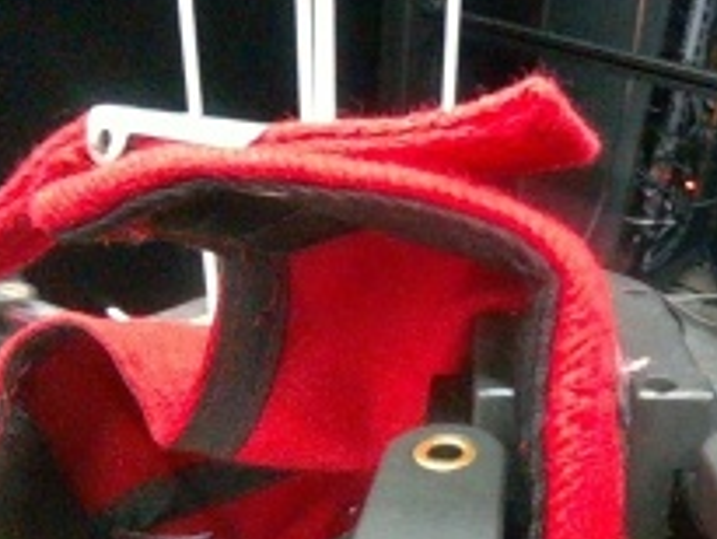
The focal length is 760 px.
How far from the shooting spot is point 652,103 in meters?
2.057

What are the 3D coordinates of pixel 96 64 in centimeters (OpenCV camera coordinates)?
(-40.7, -32.3, 130.2)

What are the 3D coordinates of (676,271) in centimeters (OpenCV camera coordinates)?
(95.3, 0.4, 216.3)

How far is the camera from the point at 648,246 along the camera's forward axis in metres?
2.017

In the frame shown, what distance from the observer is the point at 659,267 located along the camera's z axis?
208.5 cm

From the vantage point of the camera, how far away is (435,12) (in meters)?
1.598

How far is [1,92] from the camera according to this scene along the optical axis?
1.230 metres

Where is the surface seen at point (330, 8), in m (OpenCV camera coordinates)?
(-0.009, -0.096, 0.291)

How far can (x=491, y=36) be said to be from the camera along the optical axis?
1491 mm

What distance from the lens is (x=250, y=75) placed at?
148.6cm

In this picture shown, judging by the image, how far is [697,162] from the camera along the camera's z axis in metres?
2.069

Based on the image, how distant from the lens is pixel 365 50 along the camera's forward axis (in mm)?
1655
